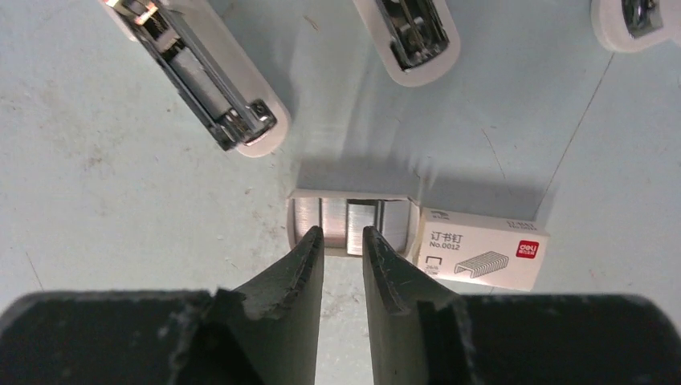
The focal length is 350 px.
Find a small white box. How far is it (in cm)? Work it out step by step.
Pixel: (474, 249)
Edge pixels: (415, 240), (543, 258)
Size in the image = √((543 - 415)² + (258 - 240)²) = 129 px
Actual size ≈ 5.6 cm
Depth = focal length × actual size / size in the image = 350 × 5.6 / 129 = 15.2 cm
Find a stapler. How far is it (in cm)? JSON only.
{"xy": [178, 28], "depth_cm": 12.3}
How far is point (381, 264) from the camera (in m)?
0.101
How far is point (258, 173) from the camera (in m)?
0.170
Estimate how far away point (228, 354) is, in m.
0.047
